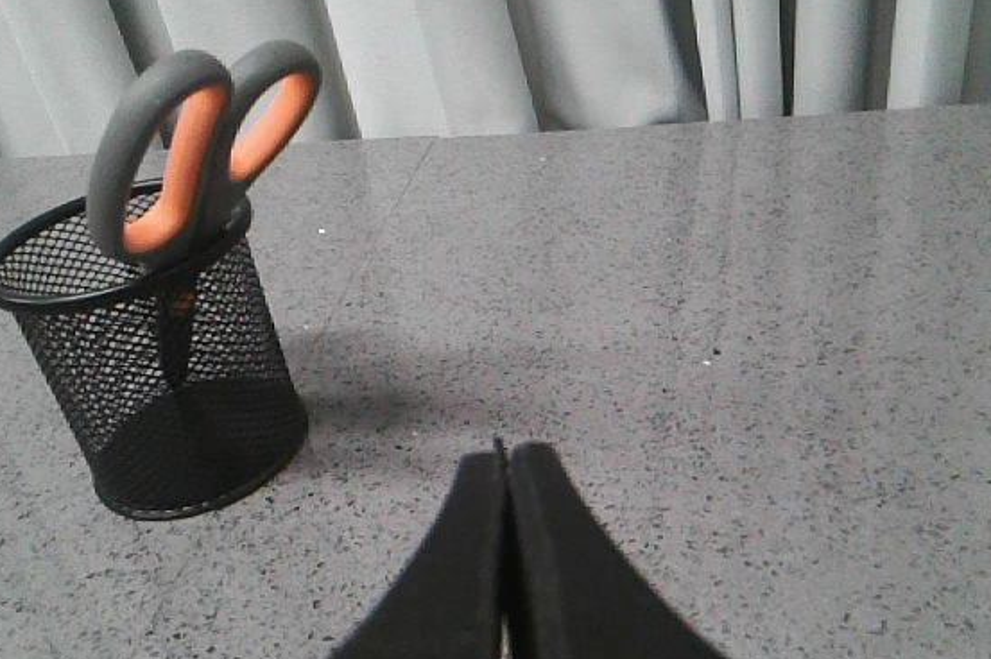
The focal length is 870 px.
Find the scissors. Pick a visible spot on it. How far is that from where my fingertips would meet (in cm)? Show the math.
Where the fingertips would meet: pixel (515, 515), depth ≈ 11.7 cm
Scissors: pixel (214, 162), depth ≈ 24.9 cm
Forward = object depth - fingertip depth = 24.9 - 11.7 = 13.2 cm
Right of the fingertips ≈ -8.4 cm
Down from the fingertips ≈ -6.4 cm
Straight-line distance = √(forward² + right² + down²) = √(13.2² + (-8.4)² + (-6.4)²) = 16.9 cm
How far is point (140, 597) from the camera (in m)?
0.284
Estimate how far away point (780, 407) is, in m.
0.324
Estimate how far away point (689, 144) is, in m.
0.538
